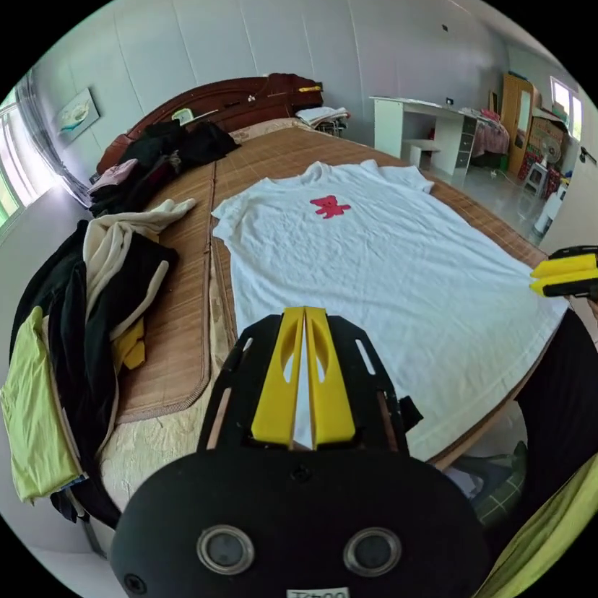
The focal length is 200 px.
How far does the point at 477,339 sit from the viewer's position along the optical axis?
212 millimetres

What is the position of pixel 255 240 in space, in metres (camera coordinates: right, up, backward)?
(-0.095, 0.127, -0.432)

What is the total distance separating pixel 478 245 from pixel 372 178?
37.6 cm

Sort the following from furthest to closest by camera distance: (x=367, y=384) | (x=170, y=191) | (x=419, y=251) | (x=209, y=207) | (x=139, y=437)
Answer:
(x=170, y=191) > (x=209, y=207) > (x=419, y=251) > (x=139, y=437) > (x=367, y=384)

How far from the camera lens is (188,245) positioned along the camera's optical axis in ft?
1.608

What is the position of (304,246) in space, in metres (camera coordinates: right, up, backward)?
(0.011, 0.104, -0.400)

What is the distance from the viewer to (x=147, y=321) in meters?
0.358

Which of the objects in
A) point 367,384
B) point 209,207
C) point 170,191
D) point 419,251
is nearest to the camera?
point 367,384

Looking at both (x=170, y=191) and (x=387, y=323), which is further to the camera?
(x=170, y=191)

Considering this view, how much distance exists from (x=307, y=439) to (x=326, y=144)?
3.865 feet

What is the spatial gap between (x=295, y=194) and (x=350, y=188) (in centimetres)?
15.8

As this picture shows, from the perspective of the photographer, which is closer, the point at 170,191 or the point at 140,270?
the point at 140,270

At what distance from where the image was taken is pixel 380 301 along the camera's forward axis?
29.0 centimetres

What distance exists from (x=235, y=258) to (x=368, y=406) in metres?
0.393

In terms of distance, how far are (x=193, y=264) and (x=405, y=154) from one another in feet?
6.905

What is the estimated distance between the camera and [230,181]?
2.416 feet

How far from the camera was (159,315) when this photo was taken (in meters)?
0.360

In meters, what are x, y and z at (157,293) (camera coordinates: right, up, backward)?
(-0.325, 0.018, -0.403)

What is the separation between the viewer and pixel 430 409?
6.86 inches

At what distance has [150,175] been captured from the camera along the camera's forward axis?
91.1cm

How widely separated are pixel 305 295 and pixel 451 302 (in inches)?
9.05

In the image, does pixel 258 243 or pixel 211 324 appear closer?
pixel 211 324

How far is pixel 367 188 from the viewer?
0.520 metres
